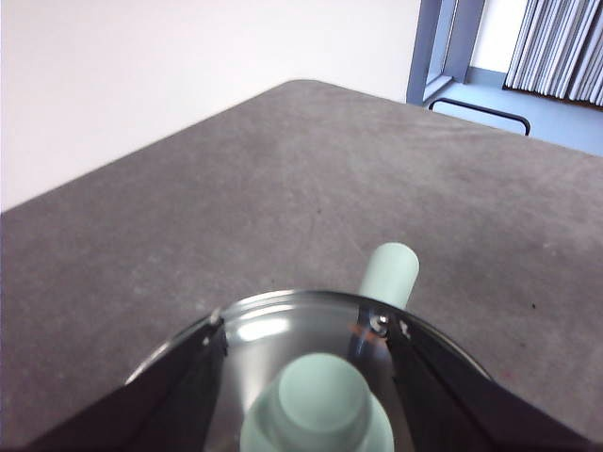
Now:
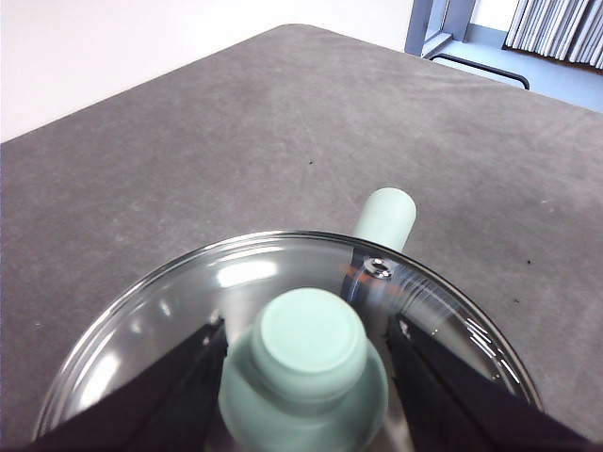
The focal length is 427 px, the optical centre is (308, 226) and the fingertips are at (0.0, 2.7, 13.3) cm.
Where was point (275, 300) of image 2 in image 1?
[290, 366]
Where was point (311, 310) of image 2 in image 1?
[322, 375]
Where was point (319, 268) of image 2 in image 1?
[330, 326]
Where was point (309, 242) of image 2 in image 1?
[318, 301]
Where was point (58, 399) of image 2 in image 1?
out of view
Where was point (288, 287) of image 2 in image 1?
[301, 349]
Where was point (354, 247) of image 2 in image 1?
[360, 305]
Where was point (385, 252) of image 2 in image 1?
[390, 310]
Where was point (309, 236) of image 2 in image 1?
[318, 296]
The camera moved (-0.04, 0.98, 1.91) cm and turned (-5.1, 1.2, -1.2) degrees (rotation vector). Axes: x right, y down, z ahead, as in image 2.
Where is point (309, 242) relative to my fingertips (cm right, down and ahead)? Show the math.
Same point in image 1: (318, 301)
Lens distortion: small
With the camera's turn undone = (318, 301) rotated by (5.1, -1.2, 1.2) degrees = (308, 262)
Parallax in y = 262 - 242 = 20 px
Pixels from centre = 262 - 226 = 36 px
Depth = (focal length × move down - pixels from centre × move ahead) / parallax = (427 × 0.98 - 36 × 1.91) / 20 = (418.46 - 68.76) / 20 = 349.7 / 20 = 17.5 cm
Right of the camera = (x - centre x) × depth / focal length = (309 - 308) × 17.5 / 427 = 0.0 cm
Down from the camera = (y - centre y) × depth / focal length = (242 - 226) × 17.5 / 427 = 0.7 cm
From the fingertips = (right, down, depth) - fingertips = (0.0, 0.7, 17.5) - (0.0, 2.7, 13.3) = (0.0, -2.0, 4.2) cm
Would closing now pinch that exact spot? no
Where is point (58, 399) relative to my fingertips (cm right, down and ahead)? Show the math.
Same point in image 1: out of view, so can't triangulate
Depth ≈ 13.5 cm
Right of the camera = (x - centre x) × depth / focal length = (58 - 308) × 13.5 / 427 = -7.9 cm
Down from the camera = (y - centre y) × depth / focal length = (399 - 226) × 13.5 / 427 = 5.5 cm
From the fingertips = (right, down, depth) - fingertips = (-7.9, 5.5, 13.5) - (0.0, 2.7, 13.3) = (-7.9, 2.8, 0.2) cm
Would closing now pinch that exact spot? no
